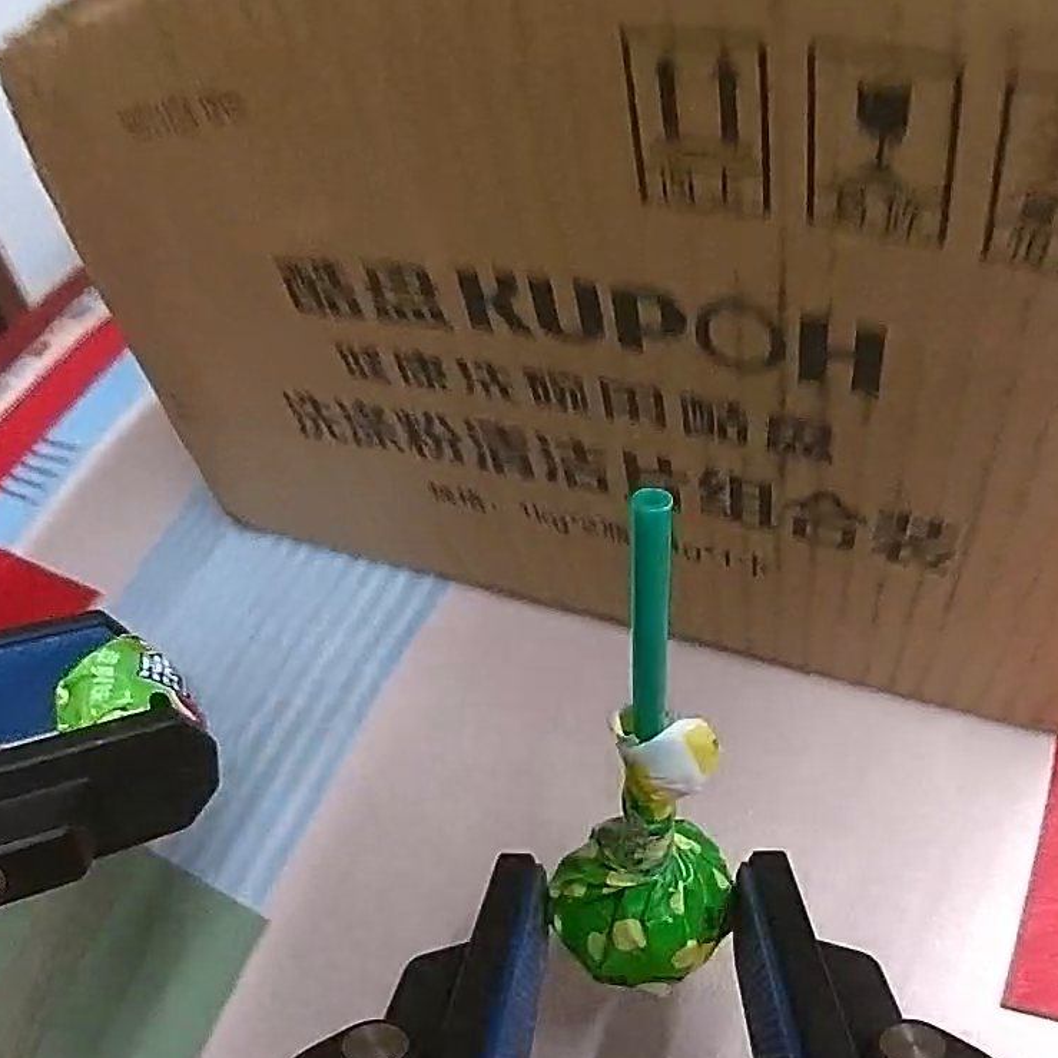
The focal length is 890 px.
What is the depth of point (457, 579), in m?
0.209
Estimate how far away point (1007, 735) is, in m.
0.174
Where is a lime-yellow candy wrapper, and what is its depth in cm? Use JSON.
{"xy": [639, 905], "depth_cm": 11.0}
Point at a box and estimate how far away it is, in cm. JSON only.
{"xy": [949, 214], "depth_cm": 8.8}
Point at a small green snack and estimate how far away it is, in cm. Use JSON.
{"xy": [122, 679], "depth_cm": 11.0}
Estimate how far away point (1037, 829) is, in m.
0.163
